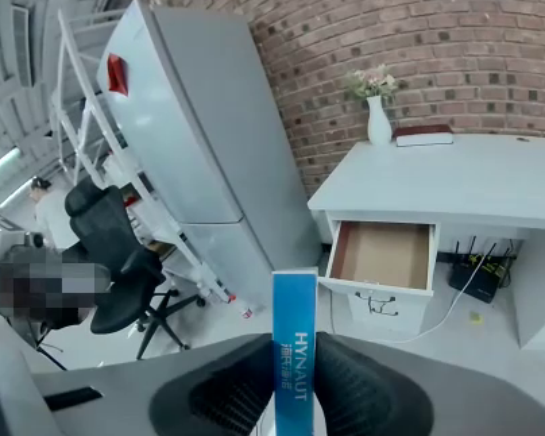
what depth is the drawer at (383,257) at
It's about 627 mm away.
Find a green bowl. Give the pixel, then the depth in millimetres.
I can't spot any green bowl.
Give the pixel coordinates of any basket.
I can't spot any basket.
